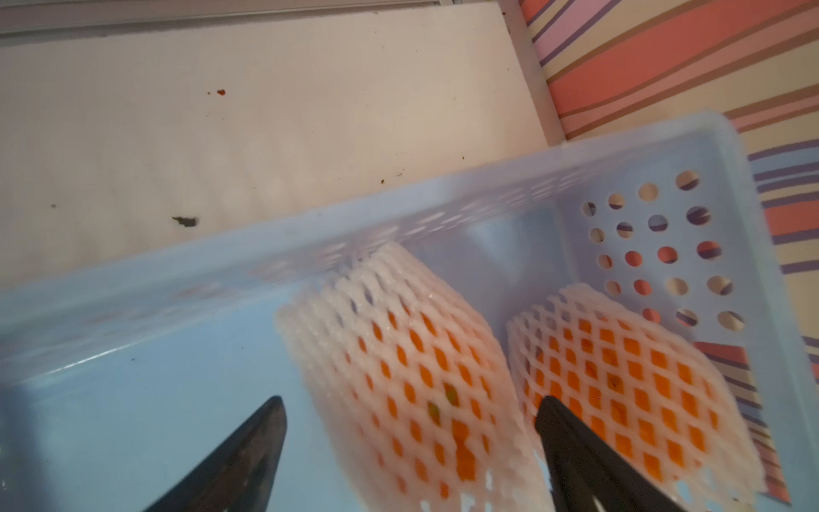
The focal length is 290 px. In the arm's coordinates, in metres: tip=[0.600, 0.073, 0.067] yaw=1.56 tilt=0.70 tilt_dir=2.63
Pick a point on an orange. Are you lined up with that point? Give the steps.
Orange: at (463, 443)
Spot straight below the gripper: (411, 413)
Error right in the picture ≈ 0.008 m
Error up in the picture ≈ -0.003 m
Picture right, in the arm's axes = (cos(yaw), sin(yaw)) = (cos(1.56), sin(1.56)) = (0.011, 1.000)
Picture up, in the arm's axes = (-sin(yaw), cos(yaw)) = (-1.000, 0.011)
Move = error right × picture right + error up × picture up = 0.008 × (0.011, 1.000) + (-0.003) × (-1.000, 0.011) = (0.003, 0.008) m
Goal = tip + move = (0.600, 0.073) + (0.003, 0.008) = (0.603, 0.081) m
Distance to move = √(0.003² + 0.008²) = 0.009 m
Lined up (within 0.02 m)? 0.009 < 0.02, so yes
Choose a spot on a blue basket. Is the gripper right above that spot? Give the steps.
Blue basket: at (177, 284)
Spot straight below the gripper: (411, 413)
Error right in the picture ≈ -0.058 m
Error up in the picture ≈ 0.039 m
Picture right, in the arm's axes = (cos(yaw), sin(yaw)) = (cos(1.56), sin(1.56)) = (0.011, 1.000)
Picture up, in the arm's axes = (-sin(yaw), cos(yaw)) = (-1.000, 0.011)
Move = error right × picture right + error up × picture up = -0.058 × (0.011, 1.000) + 0.039 × (-1.000, 0.011) = (-0.040, -0.058) m
Goal = tip + move = (0.600, 0.073) + (-0.040, -0.058) = (0.560, 0.015) m
Distance to move = √((-0.040)² + (-0.058)²) = 0.070 m
Lined up (within 0.02 m)? 0.070 ≥ 0.02, so no
